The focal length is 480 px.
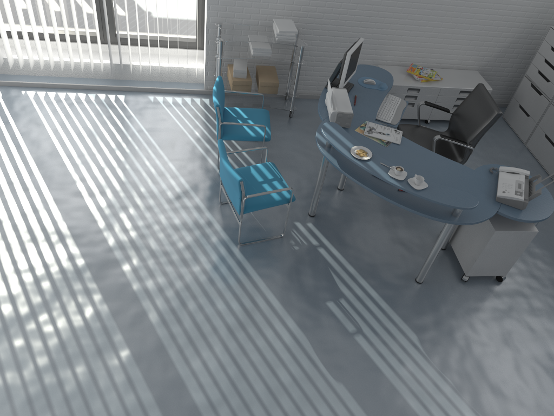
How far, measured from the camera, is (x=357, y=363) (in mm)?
3249

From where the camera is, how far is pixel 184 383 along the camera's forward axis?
300cm

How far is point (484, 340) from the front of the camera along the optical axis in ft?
11.5

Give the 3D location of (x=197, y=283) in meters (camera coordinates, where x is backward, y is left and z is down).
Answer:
(-3.55, 0.59, 0.55)

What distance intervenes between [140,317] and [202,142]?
2.03m

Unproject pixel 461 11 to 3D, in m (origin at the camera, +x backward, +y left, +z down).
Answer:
(-5.13, -1.97, -2.10)

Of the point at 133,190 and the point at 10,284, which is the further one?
the point at 133,190

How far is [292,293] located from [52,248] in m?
1.84

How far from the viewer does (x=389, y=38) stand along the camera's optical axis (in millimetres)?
5244

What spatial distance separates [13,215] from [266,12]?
304 centimetres

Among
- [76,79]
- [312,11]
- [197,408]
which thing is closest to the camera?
[197,408]

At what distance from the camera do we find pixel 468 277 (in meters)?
3.86

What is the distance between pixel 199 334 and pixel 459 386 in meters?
1.79

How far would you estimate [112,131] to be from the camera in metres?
4.71

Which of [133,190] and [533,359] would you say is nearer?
[533,359]

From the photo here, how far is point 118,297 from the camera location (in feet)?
11.1

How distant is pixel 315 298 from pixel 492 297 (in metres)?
1.44

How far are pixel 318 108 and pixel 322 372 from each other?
2135mm

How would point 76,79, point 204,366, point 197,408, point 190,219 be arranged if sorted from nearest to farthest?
point 197,408 < point 204,366 < point 190,219 < point 76,79

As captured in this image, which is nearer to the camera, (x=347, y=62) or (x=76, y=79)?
(x=347, y=62)

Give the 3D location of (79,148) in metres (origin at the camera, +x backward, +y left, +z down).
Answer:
(-4.46, 1.83, -0.56)

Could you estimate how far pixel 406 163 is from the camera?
12.0ft

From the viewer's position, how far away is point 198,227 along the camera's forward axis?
3949 mm
